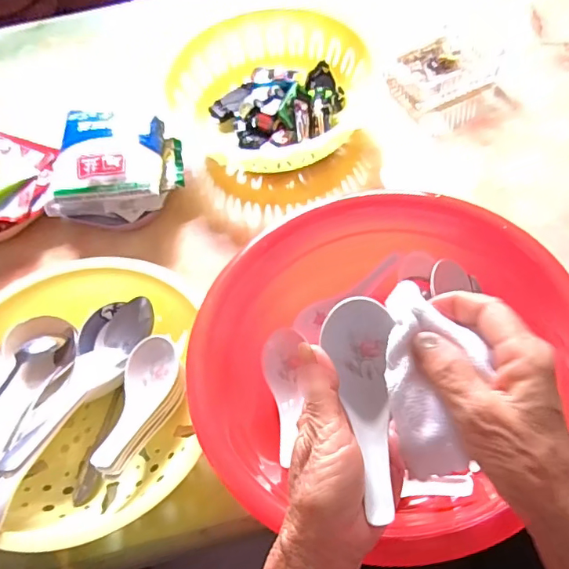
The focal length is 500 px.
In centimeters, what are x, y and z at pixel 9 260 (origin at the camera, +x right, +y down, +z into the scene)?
(-29.6, -1.4, 61.8)

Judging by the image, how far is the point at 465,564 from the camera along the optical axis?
1.355 ft

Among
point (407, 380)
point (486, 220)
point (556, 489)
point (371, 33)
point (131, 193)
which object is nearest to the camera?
point (556, 489)

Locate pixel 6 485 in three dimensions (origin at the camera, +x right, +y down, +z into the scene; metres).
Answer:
(-0.203, 0.154, 0.376)

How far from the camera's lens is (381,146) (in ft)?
2.174

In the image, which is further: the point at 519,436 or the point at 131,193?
the point at 131,193

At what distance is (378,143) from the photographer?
2.168 ft

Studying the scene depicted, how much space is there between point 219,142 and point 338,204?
0.254 meters

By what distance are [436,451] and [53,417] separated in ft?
1.075

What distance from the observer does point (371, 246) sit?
0.463 m

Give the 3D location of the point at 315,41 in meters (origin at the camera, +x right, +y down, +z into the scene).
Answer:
(0.048, -0.279, 0.680)

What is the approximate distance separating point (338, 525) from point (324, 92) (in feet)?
1.734

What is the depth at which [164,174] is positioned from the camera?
0.601 meters

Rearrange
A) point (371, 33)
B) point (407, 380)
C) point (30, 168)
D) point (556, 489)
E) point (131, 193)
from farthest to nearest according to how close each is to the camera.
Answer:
1. point (371, 33)
2. point (30, 168)
3. point (131, 193)
4. point (407, 380)
5. point (556, 489)

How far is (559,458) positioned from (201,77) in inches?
24.21

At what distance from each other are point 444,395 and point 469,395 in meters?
0.015

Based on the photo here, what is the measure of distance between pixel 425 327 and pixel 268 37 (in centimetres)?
54.1

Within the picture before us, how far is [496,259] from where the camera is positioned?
418 millimetres

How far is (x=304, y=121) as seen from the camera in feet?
2.025

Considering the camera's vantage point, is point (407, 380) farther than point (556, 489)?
Yes

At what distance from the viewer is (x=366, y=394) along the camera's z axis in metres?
0.288

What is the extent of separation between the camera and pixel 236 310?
42.8 centimetres
